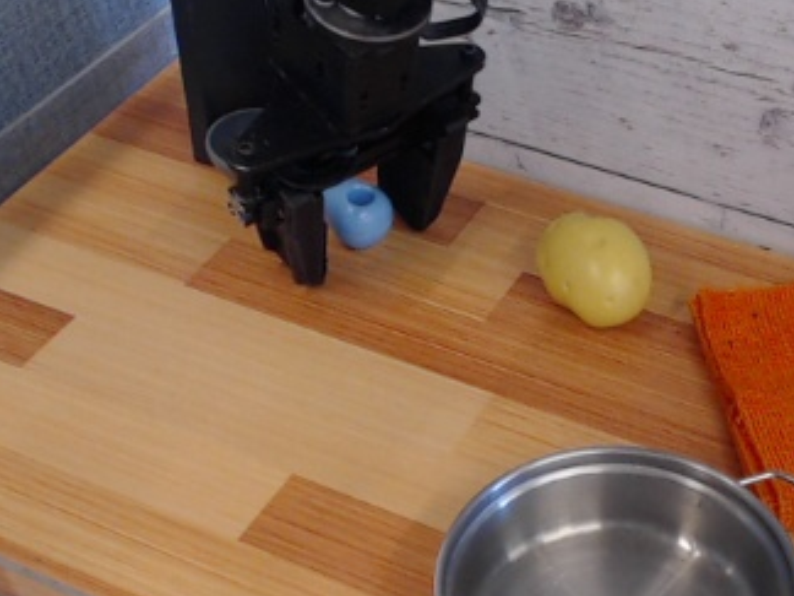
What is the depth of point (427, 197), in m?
0.541
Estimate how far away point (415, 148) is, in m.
0.531
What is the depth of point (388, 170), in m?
0.554
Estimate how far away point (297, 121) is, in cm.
48.5
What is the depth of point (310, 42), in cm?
47.1
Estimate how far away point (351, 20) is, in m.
0.449
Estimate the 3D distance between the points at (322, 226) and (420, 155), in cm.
5.1
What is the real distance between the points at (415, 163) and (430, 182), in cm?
0.9
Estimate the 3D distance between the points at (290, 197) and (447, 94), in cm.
7.2
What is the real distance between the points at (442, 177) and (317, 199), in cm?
5.9
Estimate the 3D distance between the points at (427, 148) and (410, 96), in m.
0.033
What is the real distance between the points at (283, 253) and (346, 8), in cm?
10.8
